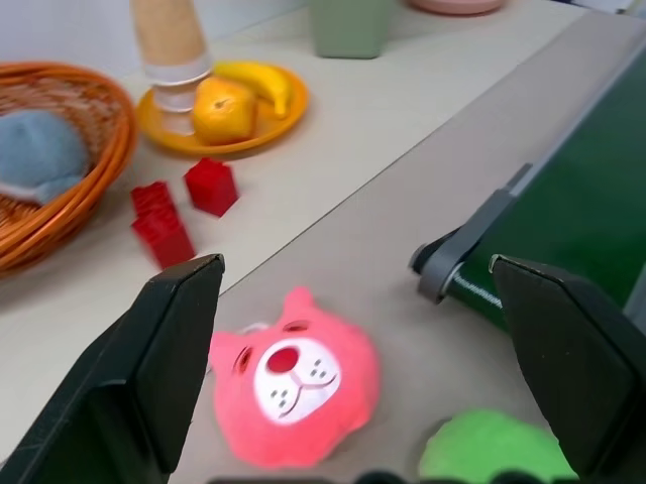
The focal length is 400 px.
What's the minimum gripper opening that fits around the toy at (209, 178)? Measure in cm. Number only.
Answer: 4.0
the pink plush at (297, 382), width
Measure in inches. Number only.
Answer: 3.6
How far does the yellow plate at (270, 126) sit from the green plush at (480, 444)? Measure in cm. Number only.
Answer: 36.4
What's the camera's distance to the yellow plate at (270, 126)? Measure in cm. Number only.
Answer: 43.9
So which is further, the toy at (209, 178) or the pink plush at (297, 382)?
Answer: toy
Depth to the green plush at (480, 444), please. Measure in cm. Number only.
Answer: 18.5
